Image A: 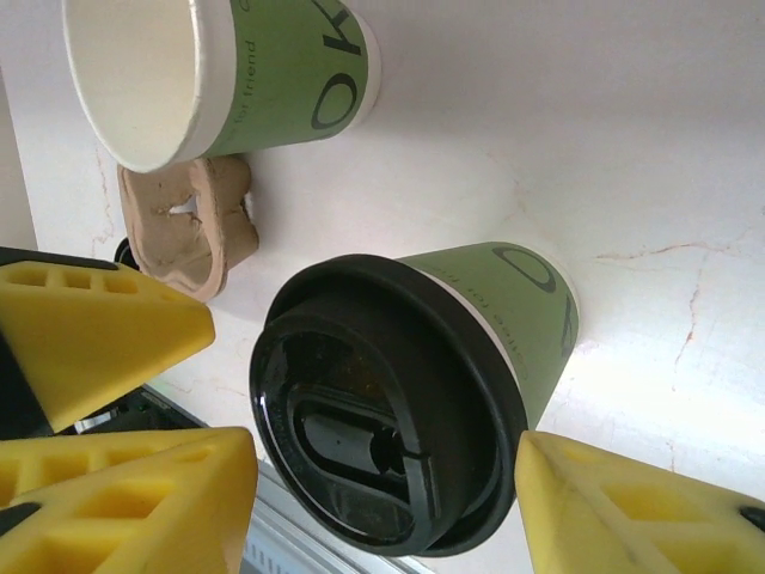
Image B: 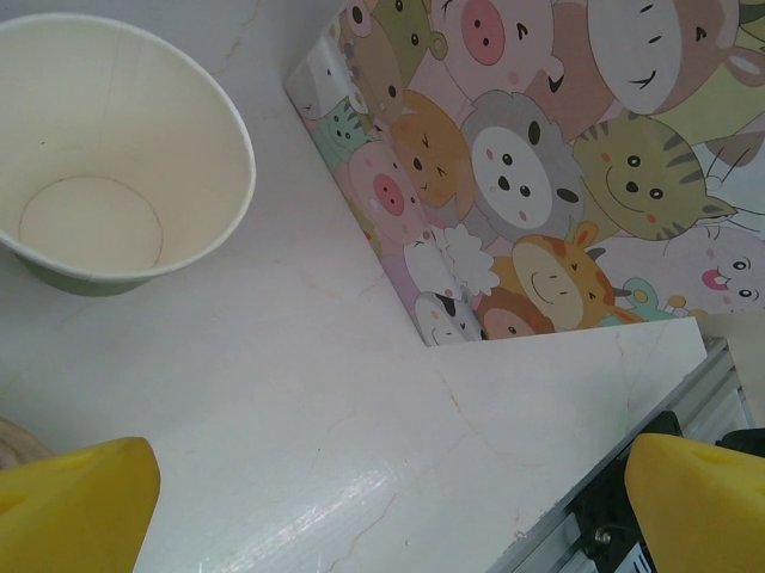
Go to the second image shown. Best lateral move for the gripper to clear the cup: right.
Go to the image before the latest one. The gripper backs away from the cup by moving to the right.
